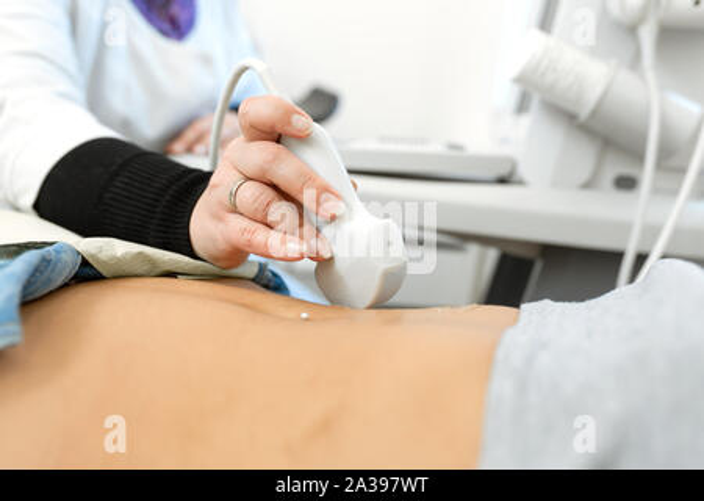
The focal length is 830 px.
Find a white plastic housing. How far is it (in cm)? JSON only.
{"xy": [352, 235], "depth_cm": 40.3}
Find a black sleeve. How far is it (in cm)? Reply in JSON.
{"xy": [122, 194], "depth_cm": 50.1}
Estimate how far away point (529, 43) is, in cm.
57.9
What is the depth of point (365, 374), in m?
0.331
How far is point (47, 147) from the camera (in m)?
0.530
